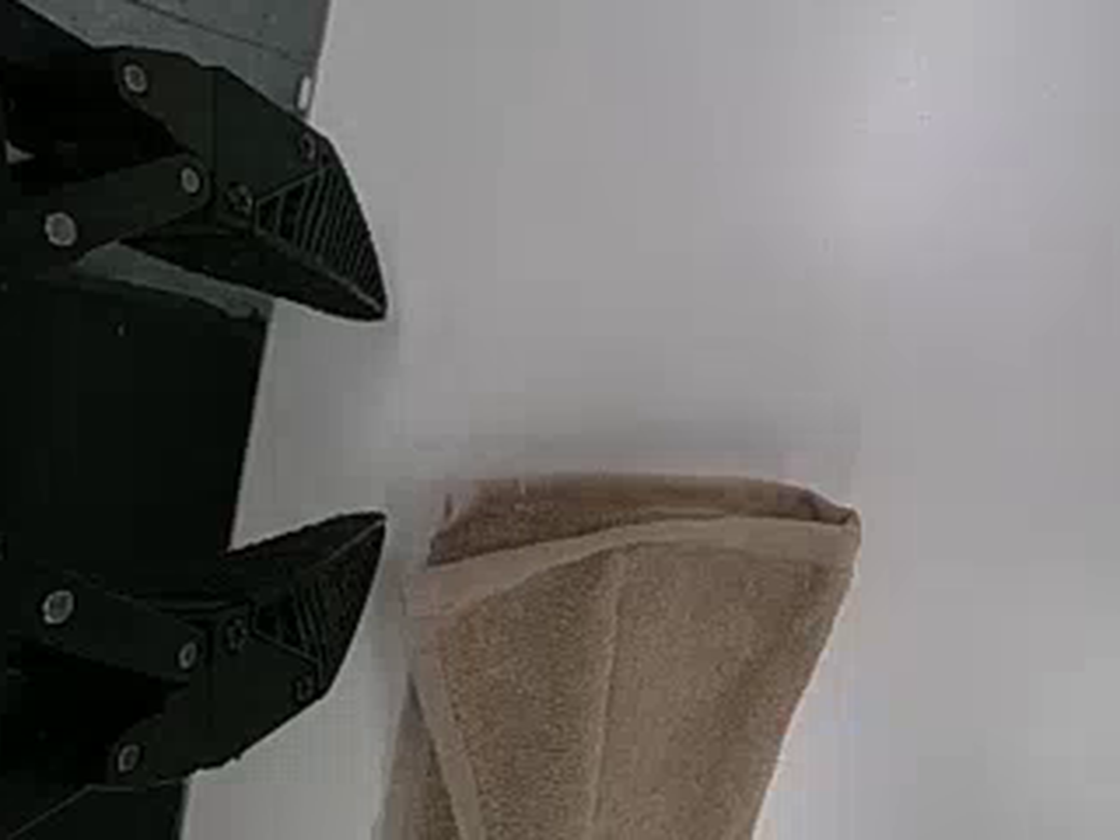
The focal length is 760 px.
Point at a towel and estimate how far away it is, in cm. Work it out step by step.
Location: (621, 603)
Edge pixels: (414, 657), (817, 657)
Apparent size = 817 - 414 = 403 px
Actual size ≈ 14.1 cm
Distance from the camera = focal length × actual size / apparent size = 760 × 14.1 / 403 = 26.6 cm
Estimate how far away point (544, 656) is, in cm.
23.9
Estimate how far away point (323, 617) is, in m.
0.15
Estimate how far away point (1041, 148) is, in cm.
30.0
